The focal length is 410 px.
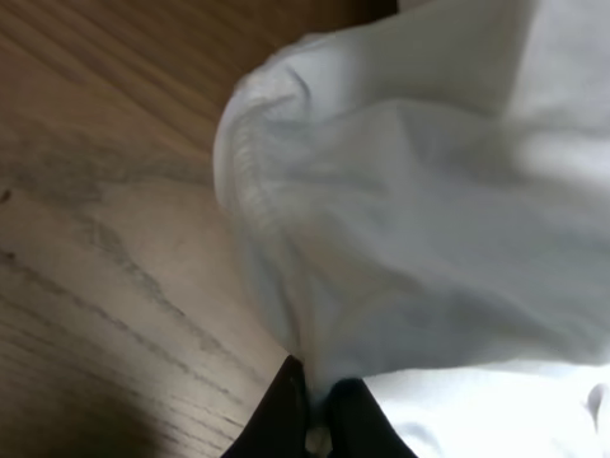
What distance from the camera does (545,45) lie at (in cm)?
16.1

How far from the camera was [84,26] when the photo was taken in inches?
6.12

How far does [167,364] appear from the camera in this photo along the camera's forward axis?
0.177 metres

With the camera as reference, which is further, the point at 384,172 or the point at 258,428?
the point at 384,172

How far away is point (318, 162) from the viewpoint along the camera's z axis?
165 mm

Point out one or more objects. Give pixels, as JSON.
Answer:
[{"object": "white cloth", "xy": [454, 230]}]

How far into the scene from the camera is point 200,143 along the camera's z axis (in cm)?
16.5

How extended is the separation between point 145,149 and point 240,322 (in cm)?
8.0

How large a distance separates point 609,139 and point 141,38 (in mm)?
194

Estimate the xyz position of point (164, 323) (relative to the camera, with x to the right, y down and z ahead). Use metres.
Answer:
(-0.059, 0.040, 0.174)

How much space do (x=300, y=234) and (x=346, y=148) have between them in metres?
0.039

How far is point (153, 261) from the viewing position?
0.170 meters

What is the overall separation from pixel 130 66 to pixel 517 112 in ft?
0.511

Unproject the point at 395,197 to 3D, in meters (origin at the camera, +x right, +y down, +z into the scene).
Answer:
(0.037, -0.013, 0.168)

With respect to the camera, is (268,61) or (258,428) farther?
(268,61)

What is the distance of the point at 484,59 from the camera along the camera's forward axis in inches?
6.41

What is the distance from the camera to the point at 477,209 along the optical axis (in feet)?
0.564
